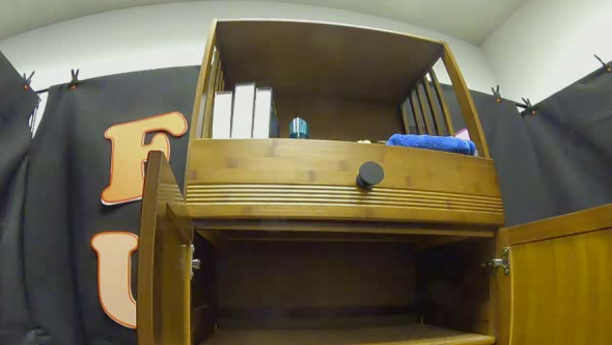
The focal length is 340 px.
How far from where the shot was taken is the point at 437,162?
571mm

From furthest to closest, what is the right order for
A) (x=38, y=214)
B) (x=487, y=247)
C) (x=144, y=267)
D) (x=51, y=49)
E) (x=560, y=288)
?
(x=51, y=49), (x=38, y=214), (x=487, y=247), (x=560, y=288), (x=144, y=267)

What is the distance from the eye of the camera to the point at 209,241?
0.645m

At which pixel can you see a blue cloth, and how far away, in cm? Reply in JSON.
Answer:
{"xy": [430, 143], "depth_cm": 62.3}

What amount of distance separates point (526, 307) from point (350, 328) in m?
0.410

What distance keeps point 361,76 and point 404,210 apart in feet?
2.019

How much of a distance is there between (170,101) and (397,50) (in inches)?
29.42

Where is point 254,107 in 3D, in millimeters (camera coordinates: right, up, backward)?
(-102, 156, -675)

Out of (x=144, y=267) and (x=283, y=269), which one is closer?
(x=144, y=267)

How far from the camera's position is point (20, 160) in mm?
804

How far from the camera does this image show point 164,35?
181.9 centimetres

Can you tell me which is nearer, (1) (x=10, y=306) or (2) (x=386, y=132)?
(1) (x=10, y=306)

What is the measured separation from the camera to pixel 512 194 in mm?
1083

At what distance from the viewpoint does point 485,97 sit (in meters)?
1.289

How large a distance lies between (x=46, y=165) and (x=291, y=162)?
2.915 ft

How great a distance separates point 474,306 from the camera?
0.558 meters

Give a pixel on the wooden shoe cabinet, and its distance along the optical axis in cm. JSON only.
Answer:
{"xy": [340, 189], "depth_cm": 52.1}

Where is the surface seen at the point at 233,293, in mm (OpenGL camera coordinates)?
(-179, -335, -753)

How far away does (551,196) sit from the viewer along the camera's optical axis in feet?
3.548
